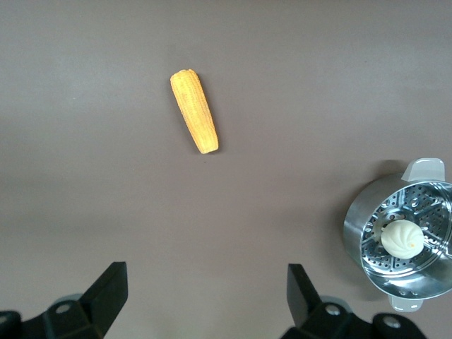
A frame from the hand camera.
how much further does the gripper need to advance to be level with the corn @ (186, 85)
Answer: 33.6 centimetres
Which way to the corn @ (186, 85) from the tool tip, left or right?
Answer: Left
